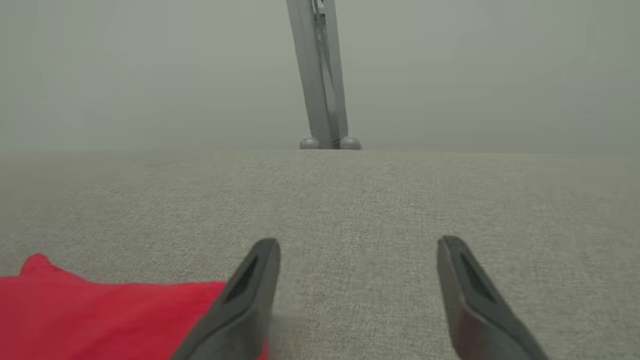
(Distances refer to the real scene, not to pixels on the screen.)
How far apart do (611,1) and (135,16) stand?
0.73 meters

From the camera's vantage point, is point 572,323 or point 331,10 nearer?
point 572,323

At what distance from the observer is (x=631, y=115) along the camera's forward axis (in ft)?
1.80

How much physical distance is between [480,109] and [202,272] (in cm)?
51.5

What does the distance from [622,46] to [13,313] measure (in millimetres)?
694

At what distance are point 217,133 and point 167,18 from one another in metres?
0.22

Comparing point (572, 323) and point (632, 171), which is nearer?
point (572, 323)

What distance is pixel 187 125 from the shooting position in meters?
0.80

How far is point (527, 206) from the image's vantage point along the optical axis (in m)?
0.29

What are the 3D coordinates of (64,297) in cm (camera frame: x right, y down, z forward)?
(-13.5, 6.2, 21.5)

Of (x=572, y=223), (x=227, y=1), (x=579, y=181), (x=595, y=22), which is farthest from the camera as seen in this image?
(x=227, y=1)

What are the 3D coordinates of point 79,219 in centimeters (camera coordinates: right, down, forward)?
(-20.8, 3.5, 35.4)

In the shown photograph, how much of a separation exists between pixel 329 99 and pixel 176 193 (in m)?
0.39

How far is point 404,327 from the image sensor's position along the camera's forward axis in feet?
0.70

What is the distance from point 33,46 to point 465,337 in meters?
0.96

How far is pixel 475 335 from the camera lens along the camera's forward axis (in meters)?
0.08

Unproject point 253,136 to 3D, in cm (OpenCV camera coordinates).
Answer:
(-12.7, -8.4, 77.1)

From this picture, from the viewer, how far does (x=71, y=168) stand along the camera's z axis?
0.47m

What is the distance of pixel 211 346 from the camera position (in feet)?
0.24

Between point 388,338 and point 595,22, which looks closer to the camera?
point 388,338

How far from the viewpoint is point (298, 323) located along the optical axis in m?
0.23

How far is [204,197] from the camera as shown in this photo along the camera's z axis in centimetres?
36.1

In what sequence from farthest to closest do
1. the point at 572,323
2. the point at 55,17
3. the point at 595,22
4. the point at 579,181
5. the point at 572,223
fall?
1. the point at 55,17
2. the point at 595,22
3. the point at 579,181
4. the point at 572,223
5. the point at 572,323
